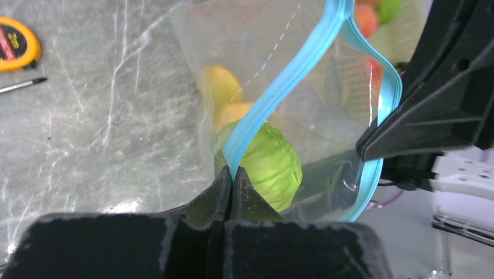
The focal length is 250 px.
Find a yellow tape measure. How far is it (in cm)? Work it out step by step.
Position in the image: (19, 43)
Opposite edges: (20, 23), (20, 69)
Size in the image = 69 - 23 = 46 px
Real size ≈ 5.1 cm
Distance from the camera = focal length * real size / size in the image = 250 * 5.1 / 46 = 27.7 cm
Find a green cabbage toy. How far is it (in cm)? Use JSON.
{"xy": [270, 163], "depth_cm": 21.6}
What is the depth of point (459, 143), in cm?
17.8
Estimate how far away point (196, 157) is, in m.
0.41
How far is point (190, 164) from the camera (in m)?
0.40
